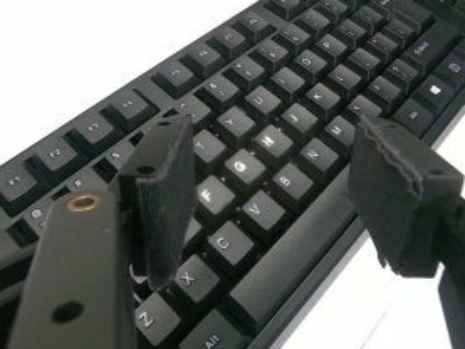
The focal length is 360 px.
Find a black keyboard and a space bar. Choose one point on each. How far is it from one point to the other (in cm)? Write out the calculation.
Black keyboard: pixel (383, 47), depth ≈ 19.8 cm
Space bar: pixel (259, 294), depth ≈ 13.2 cm
Offset in the image plane ≈ 13.3 cm
Depth offset = 19.8 − 13.2 = 6.6 cm
Total distance = √(offset in the image plane² + depth offset²) = √(13.3² + 6.6²) = 14.8 cm
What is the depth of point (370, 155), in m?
0.101
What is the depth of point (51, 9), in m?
0.226
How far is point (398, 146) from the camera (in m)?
0.092
